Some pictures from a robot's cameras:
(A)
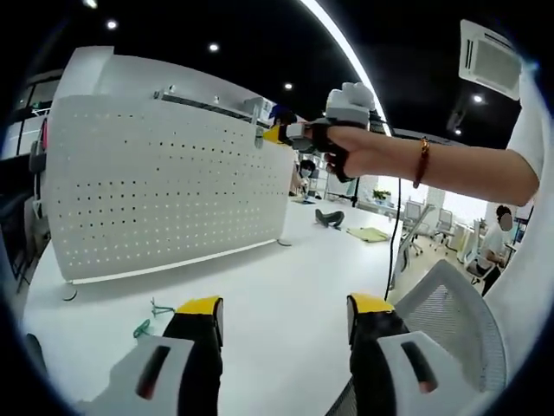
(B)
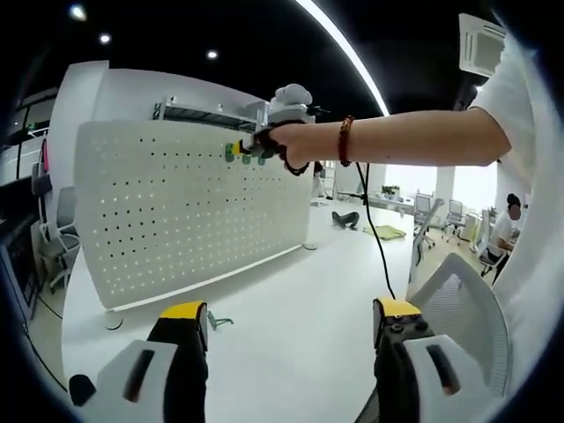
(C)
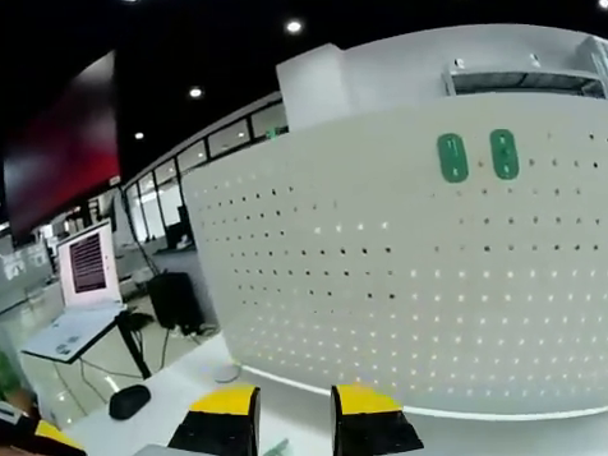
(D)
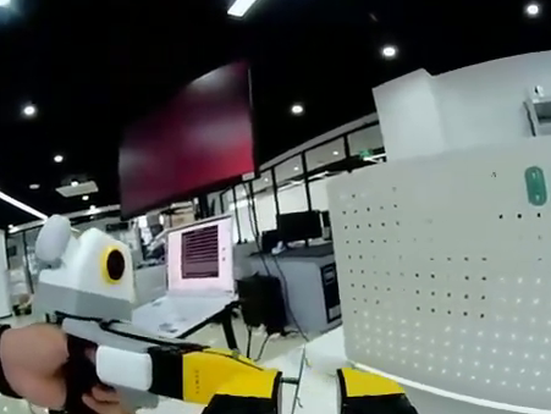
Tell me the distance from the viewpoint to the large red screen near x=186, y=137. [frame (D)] 68.0 cm.
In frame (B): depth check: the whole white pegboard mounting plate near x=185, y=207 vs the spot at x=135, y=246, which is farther The whole white pegboard mounting plate near x=185, y=207.
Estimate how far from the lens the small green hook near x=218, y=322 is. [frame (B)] 29.8 cm.
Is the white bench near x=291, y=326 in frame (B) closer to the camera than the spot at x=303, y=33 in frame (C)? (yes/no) Yes.
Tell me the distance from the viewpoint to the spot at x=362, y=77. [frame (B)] 193.4 cm.
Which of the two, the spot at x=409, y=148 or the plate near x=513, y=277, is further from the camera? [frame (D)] The spot at x=409, y=148.
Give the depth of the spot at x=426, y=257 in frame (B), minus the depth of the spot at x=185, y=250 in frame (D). 150.5 cm.
